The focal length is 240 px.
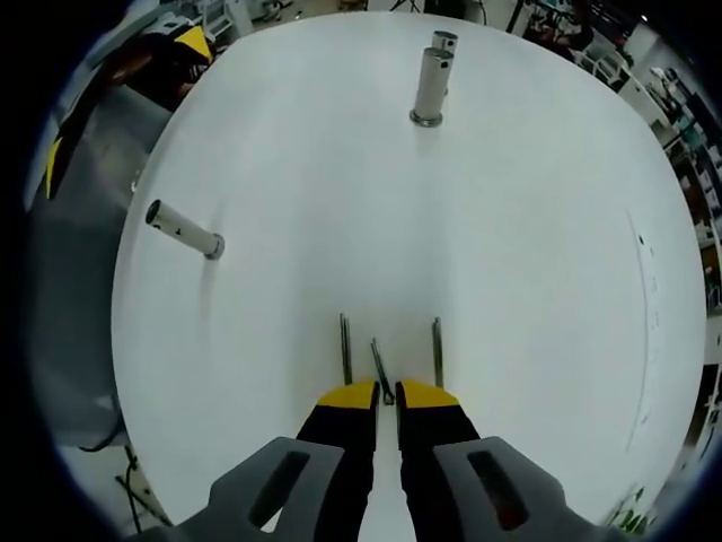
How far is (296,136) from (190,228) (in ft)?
0.349

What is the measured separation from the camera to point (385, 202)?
14.2 cm

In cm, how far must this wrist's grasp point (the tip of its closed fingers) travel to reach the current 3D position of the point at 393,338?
2.9

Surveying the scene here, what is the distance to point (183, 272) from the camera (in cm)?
13.3

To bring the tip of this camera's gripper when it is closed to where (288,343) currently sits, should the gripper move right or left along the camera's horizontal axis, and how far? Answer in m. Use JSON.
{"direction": "left", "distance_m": 0.054}

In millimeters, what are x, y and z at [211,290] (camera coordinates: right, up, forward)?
(-110, -10, 131)

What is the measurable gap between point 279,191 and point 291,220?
0.026 metres

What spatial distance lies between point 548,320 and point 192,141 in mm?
351

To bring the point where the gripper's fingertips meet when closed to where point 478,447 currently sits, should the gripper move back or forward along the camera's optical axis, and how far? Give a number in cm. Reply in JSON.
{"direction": "back", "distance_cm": 7.5}

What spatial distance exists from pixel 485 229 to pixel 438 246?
35 mm

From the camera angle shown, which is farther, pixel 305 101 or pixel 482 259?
pixel 305 101

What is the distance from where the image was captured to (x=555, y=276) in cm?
13.2

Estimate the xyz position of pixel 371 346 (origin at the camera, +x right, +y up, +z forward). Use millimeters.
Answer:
(-3, -38, 125)

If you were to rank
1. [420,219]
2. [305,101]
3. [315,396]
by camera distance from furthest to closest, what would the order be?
1. [305,101]
2. [420,219]
3. [315,396]

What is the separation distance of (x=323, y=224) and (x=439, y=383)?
0.115 metres

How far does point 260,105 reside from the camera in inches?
6.57

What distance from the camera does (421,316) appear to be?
128 millimetres

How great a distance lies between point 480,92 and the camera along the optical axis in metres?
0.170

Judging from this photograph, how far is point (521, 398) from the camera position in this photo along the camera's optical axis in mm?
116

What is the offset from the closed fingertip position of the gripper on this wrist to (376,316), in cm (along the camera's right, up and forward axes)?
(-0.4, 4.0, 0.3)

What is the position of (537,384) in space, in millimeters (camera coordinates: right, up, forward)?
(105, -71, 118)

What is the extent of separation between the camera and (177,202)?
146mm

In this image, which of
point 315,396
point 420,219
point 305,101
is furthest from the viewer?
point 305,101

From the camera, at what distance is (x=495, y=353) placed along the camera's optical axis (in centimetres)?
12.3

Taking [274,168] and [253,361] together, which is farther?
[274,168]

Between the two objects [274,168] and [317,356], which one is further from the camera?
[274,168]
